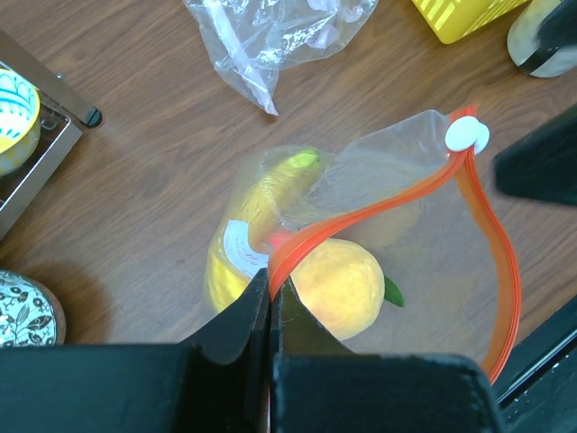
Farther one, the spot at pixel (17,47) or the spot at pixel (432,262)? spot at pixel (432,262)
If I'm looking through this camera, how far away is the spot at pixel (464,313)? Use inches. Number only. 14.5
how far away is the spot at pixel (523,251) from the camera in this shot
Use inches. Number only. 14.9
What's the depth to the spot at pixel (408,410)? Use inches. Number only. 1.2
